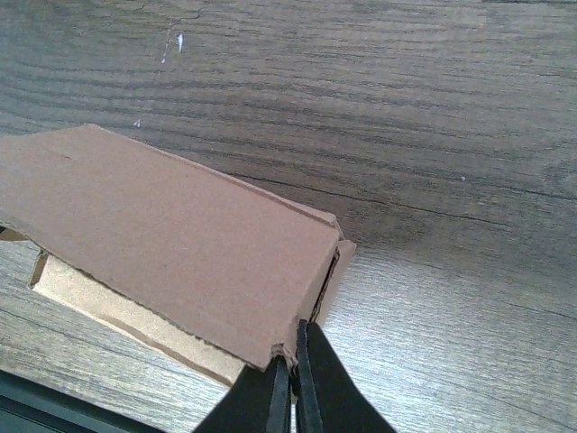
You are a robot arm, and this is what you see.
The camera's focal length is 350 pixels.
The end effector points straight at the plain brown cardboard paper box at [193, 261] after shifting 1 in left and 1 in up.
